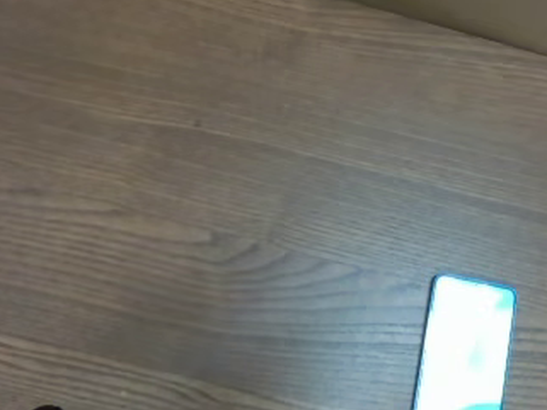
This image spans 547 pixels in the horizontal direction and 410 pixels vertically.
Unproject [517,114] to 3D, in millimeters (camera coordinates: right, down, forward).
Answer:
(236, -88, 518)

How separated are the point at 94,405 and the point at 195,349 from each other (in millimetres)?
89

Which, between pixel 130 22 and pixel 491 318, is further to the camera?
pixel 130 22

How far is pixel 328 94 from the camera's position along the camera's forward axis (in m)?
0.52

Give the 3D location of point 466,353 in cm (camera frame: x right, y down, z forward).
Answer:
(16.5, 12.7, 45.3)

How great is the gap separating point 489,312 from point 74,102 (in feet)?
1.34

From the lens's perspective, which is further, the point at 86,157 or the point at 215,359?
the point at 86,157

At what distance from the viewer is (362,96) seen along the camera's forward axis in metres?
0.52

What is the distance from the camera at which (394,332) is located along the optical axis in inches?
18.28

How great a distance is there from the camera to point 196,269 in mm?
479

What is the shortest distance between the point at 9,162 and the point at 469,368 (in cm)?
43.0

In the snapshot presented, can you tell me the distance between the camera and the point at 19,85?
52.1cm

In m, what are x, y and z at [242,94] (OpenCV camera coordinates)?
(-0.026, -0.100, 0.521)

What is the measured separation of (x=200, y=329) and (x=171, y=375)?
0.04 metres

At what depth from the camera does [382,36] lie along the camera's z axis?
21.18 inches

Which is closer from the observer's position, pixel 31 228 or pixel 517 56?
pixel 31 228

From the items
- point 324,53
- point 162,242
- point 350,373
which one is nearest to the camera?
point 350,373

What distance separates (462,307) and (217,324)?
211mm

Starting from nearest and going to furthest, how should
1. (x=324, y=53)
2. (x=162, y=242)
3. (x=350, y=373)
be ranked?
(x=350, y=373) < (x=162, y=242) < (x=324, y=53)

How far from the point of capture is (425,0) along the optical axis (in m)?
0.52

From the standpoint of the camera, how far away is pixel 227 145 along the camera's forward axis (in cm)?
50.8

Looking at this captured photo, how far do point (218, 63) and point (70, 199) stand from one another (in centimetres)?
17.8

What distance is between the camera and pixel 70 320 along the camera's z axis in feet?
1.53
